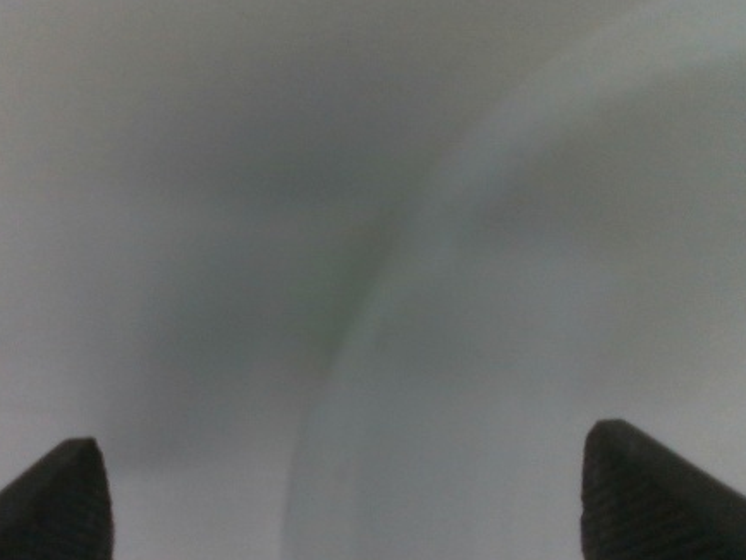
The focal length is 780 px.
Prompt: Advance the TCP 8.5cm along its approach direction: would it remain short of the blurred white bowl at (x=635, y=243)? (Y/N)
Response: N

Prompt: does the gripper need to shift left to line up with the blurred white bowl at (x=635, y=243)
(Y/N)
Response: N

Prompt: In the hand cam, gripper up or down to aim squarely at the blurred white bowl at (x=635, y=243)?
Response: Up

